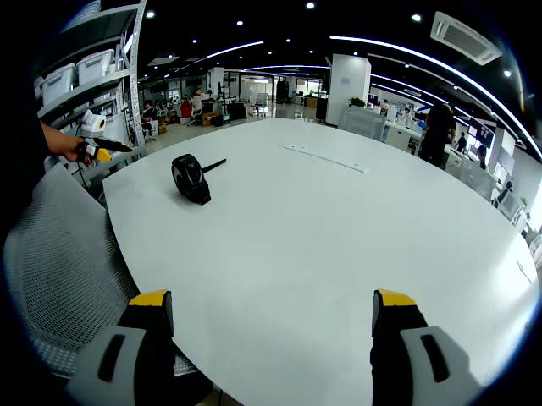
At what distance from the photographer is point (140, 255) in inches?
8.76

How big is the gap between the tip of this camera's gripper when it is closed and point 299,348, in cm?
8.8

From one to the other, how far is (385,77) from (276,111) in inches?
165.59

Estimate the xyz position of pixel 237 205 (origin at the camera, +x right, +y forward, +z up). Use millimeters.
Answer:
(-68, 333, 8)

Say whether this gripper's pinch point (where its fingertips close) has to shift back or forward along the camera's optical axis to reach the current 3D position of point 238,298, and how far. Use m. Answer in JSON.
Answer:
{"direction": "forward", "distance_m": 0.066}

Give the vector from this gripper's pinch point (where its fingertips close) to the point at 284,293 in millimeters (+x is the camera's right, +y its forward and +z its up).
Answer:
(10, 74, -40)

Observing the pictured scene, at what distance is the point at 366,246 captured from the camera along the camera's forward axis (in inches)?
10.25

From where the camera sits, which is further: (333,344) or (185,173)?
(185,173)

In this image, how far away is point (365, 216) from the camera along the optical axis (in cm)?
31.9

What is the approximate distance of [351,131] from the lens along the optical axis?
1.472 metres

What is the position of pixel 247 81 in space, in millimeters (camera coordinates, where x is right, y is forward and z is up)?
(-915, 5084, 4530)

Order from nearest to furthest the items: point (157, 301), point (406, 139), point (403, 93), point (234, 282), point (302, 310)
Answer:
point (157, 301) → point (302, 310) → point (234, 282) → point (406, 139) → point (403, 93)

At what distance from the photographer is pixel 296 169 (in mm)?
470

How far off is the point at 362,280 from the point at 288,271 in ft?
0.345

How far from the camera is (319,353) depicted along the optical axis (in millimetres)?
139

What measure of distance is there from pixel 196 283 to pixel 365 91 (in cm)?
611.1

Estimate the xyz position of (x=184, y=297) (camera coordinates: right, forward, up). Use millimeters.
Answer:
(-110, 182, -108)

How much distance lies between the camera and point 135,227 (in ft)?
0.888

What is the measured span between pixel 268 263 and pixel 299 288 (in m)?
0.056

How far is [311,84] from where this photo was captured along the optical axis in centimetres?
494.5

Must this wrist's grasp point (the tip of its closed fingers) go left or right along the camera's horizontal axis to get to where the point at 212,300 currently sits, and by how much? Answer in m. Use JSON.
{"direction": "left", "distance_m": 0.076}

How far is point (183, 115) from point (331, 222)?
542.3 centimetres

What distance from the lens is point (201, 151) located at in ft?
1.898

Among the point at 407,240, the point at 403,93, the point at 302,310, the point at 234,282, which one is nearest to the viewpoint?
the point at 302,310

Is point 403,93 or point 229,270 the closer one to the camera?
point 229,270

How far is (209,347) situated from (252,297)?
81 millimetres

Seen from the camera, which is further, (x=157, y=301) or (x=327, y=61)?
(x=327, y=61)
